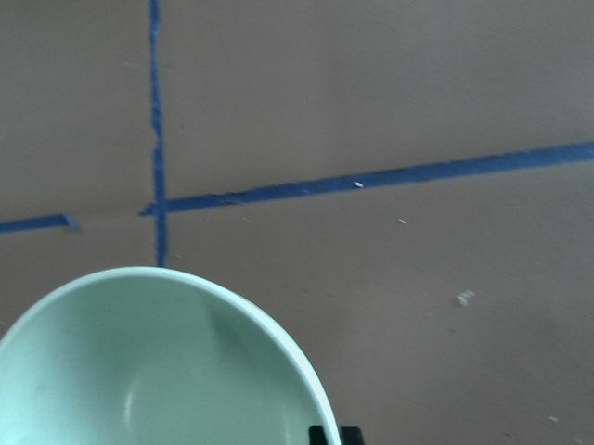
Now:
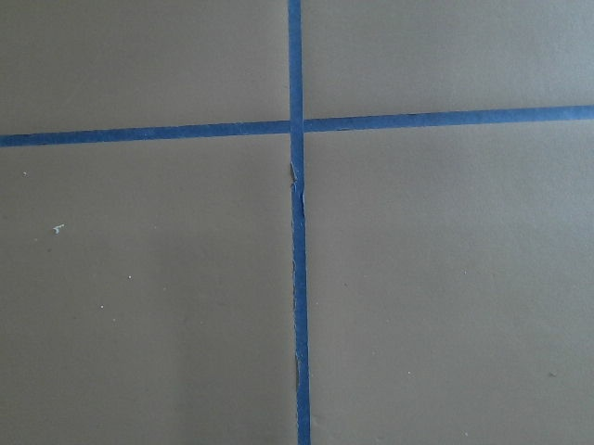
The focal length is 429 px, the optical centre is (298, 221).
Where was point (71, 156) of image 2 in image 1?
[473, 192]
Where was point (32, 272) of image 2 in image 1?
[427, 361]
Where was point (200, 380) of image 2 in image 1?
out of view
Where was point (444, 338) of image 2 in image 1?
out of view
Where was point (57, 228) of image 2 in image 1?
[461, 297]
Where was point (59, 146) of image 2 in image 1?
[453, 181]
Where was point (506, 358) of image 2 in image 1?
out of view
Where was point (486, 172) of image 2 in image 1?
out of view
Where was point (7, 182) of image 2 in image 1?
[378, 235]
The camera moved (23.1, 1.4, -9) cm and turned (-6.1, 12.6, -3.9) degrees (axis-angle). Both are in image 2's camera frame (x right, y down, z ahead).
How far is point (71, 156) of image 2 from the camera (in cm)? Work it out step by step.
Same point in image 1: (473, 192)
Lens distortion: small
With the camera's turn undone = (473, 192) rotated by (6.1, -12.6, 3.9) degrees = (375, 157)
Disparity in x = 375 - 71 = 304 px
Pixels from centre = 375 - 298 = 77 px
Depth = (focal length · move right - pixels from centre · move ahead) / disparity = (429 · 23.1 - 77 · (-9)) / 304 = (9909.9 - (-693)) / 304 = 10602.9 / 304 = 34.9 cm
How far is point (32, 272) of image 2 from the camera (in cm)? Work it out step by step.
Same point in image 1: (427, 361)
Lens distortion: small
With the camera's turn undone = (427, 361) rotated by (6.1, -12.6, 3.9) degrees = (319, 312)
Disparity in x = 319 - 32 = 287 px
Pixels from centre = 319 - 298 = 21 px
Depth = (focal length · move right - pixels from centre · move ahead) / disparity = (429 · 23.1 - 21 · (-9)) / 287 = (9909.9 - (-189)) / 287 = 10098.9 / 287 = 35.2 cm
